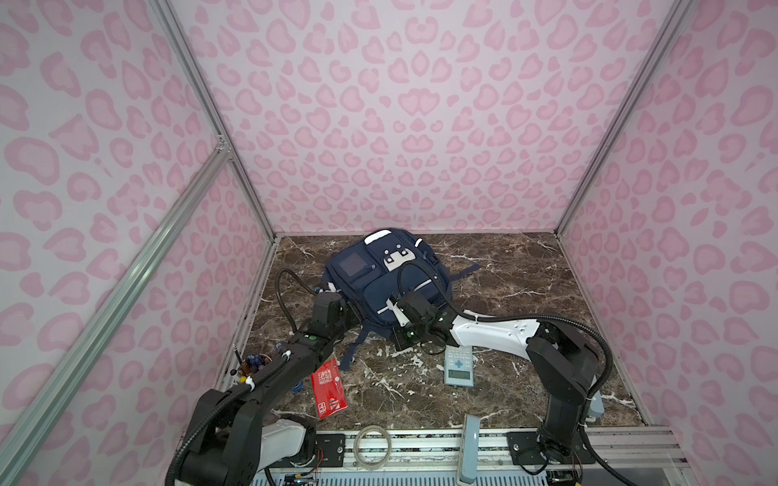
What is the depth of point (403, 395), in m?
0.835
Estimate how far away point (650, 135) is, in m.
0.824
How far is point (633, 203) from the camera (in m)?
0.893
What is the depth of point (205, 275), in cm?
88.6
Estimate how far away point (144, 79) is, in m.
0.674
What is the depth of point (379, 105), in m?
0.896
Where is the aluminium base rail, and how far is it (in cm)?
(411, 449), 76.1 cm
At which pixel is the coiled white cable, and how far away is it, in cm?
(355, 443), 73.9 cm
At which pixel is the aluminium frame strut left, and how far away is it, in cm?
(144, 261), 63.9 cm
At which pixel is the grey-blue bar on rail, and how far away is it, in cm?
(472, 423), 75.6 cm
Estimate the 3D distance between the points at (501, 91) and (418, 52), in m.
0.259
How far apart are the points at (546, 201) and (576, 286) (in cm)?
33.8
